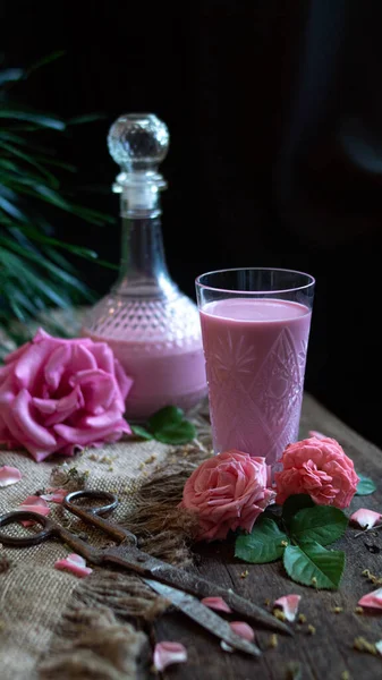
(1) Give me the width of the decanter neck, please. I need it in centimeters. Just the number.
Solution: 3.6
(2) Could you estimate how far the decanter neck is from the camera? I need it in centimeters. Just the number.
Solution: 97.1
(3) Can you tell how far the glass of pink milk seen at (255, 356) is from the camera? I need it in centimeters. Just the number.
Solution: 80.1
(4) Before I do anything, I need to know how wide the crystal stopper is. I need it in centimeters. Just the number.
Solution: 5.1
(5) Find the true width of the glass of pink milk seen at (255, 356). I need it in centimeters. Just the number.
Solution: 7.1
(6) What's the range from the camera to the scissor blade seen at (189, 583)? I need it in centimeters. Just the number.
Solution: 70.6
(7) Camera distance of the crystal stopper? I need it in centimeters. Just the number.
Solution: 94.7
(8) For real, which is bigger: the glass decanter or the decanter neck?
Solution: glass decanter
